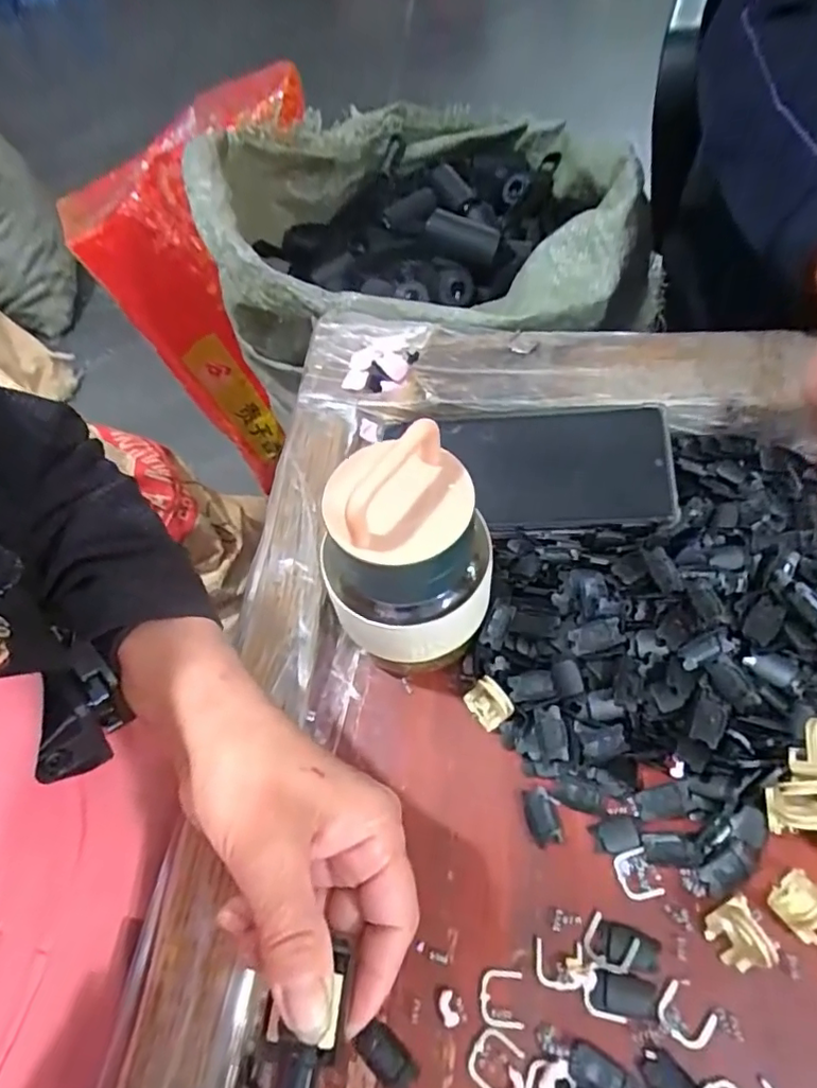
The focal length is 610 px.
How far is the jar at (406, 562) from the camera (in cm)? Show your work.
Edges: (418, 419), (418, 670)
Real size: about 10.9 cm
Size in pixels = 670 - 419 = 251 px
Distance = focal length * real size / size in pixels = 610 * 10.9 / 251 = 26.5 cm
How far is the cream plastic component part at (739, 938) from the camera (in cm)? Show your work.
Edges: (727, 900), (771, 968)
Real size: about 3.2 cm
Size in pixels = sqrt((771 - 727)^2 + (968 - 900)^2) = 81 px
Distance = focal length * real size / size in pixels = 610 * 3.2 / 81 = 24.1 cm
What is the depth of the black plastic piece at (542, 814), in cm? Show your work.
Edges: (534, 787), (548, 844)
Real size: about 2.7 cm
Size in pixels = sqrt((548 - 534)^2 + (844 - 787)^2) = 59 px
Distance = focal length * real size / size in pixels = 610 * 2.7 / 59 = 27.9 cm
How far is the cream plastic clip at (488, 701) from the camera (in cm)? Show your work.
Edges: (473, 685), (504, 722)
Real size: about 2.3 cm
Size in pixels = sqrt((504 - 473)^2 + (722 - 685)^2) = 48 px
Distance = focal length * real size / size in pixels = 610 * 2.3 / 48 = 29.2 cm
